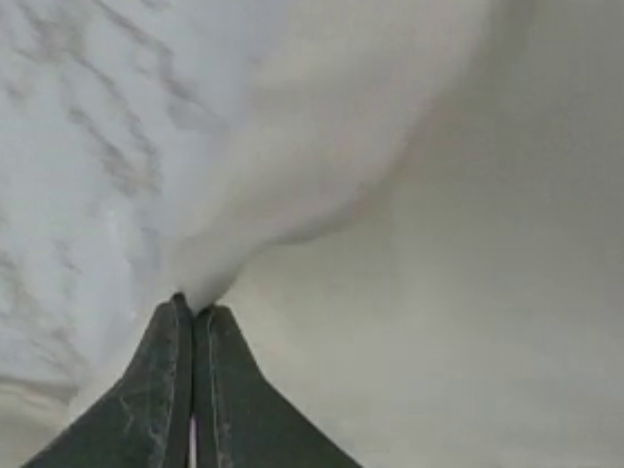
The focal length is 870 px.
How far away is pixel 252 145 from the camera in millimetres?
186

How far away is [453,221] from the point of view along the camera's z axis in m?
0.175

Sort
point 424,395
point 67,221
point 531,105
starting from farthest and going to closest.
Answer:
point 67,221
point 424,395
point 531,105

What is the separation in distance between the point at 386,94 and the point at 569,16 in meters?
0.035

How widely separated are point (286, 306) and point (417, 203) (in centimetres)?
3.8

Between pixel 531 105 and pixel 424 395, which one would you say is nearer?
pixel 531 105

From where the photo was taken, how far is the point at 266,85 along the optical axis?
183mm

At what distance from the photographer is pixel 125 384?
0.104 metres

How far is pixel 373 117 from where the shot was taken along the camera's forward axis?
17.4 cm

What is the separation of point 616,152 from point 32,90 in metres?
0.132

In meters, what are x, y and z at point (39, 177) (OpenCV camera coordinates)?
(-0.069, -0.014, 0.213)

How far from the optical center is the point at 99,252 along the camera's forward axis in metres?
0.211

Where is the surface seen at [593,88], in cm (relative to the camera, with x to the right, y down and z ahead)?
(4.9, -2.6, 16.0)

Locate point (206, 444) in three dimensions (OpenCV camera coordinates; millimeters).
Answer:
(-11, 21, 88)

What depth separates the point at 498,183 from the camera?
0.558 feet

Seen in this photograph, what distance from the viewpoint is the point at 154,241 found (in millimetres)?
204

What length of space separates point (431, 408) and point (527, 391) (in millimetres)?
20

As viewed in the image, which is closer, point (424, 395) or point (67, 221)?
point (424, 395)

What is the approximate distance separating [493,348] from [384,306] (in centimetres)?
2.3

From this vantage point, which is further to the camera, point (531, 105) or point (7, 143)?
point (7, 143)

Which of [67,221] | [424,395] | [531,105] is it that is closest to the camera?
[531,105]

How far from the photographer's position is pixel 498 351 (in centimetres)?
17.8
